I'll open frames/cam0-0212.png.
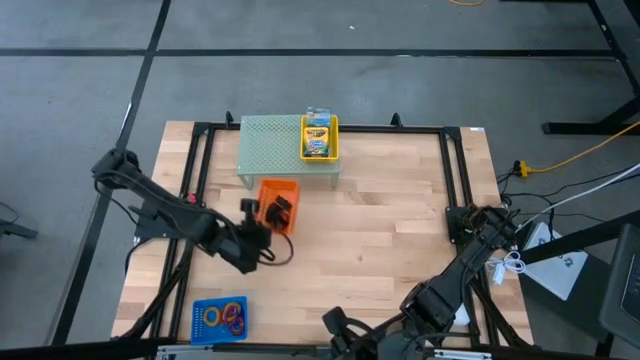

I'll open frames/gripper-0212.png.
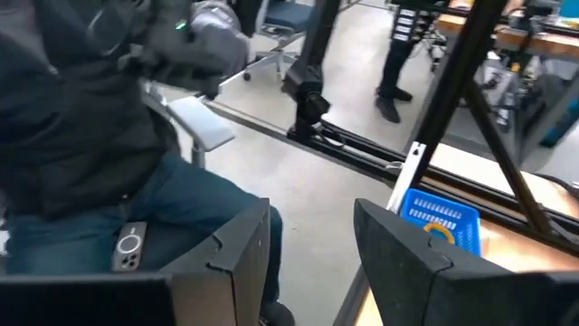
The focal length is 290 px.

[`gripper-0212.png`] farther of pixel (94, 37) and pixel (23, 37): Pixel (94, 37)
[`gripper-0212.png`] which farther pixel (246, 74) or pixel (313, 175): Pixel (246, 74)
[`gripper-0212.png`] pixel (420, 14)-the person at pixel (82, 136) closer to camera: The person at pixel (82, 136)
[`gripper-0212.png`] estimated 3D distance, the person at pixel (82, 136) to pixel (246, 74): 2275 millimetres
